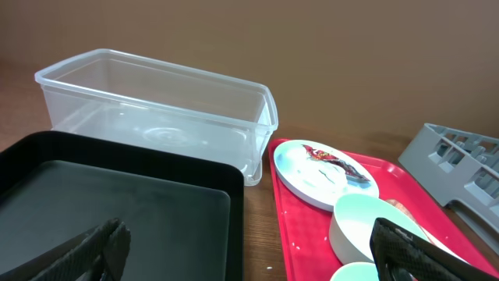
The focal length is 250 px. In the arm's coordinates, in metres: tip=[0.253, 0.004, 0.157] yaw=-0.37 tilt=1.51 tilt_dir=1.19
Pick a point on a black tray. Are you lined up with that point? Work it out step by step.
Black tray: at (80, 180)
Spot straight below the gripper: below the picture
Error right in the picture ≈ -0.172 m
Error up in the picture ≈ 0.179 m
Picture right, in the arm's axes = (cos(yaw), sin(yaw)) = (cos(-0.37), sin(-0.37)) = (0.932, -0.362)
Picture up, in the arm's axes = (-sin(yaw), cos(yaw)) = (0.362, 0.932)
Move = error right · picture right + error up · picture up = -0.172 · (0.932, -0.362) + 0.179 · (0.362, 0.932) = (-0.096, 0.229) m
New position = tip + move = (0.253, 0.004) + (-0.096, 0.229) = (0.157, 0.233) m
Distance to move = √((-0.096)² + 0.229²) = 0.248 m
Lined up (within 0.02 m)? 0.248 ≥ 0.02, so no
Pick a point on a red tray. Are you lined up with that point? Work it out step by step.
Red tray: at (313, 262)
Spot straight below the gripper: below the picture
Error right in the picture ≈ 0.119 m
Error up in the picture ≈ 0.118 m
Picture right, in the arm's axes = (cos(yaw), sin(yaw)) = (cos(-0.37), sin(-0.37)) = (0.932, -0.362)
Picture up, in the arm's axes = (-sin(yaw), cos(yaw)) = (0.362, 0.932)
Move = error right · picture right + error up · picture up = 0.119 · (0.932, -0.362) + 0.118 · (0.362, 0.932) = (0.154, 0.067) m
New position = tip + move = (0.253, 0.004) + (0.154, 0.067) = (0.407, 0.071) m
Distance to move = √(0.154² + 0.067²) = 0.168 m
Lined up (within 0.02 m)? 0.168 ≥ 0.02, so no
